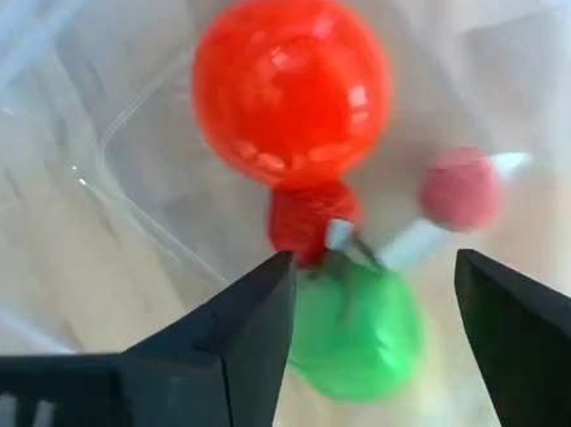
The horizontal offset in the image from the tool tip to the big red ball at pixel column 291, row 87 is 21mm left.
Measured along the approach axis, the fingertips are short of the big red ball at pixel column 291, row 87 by 8mm.
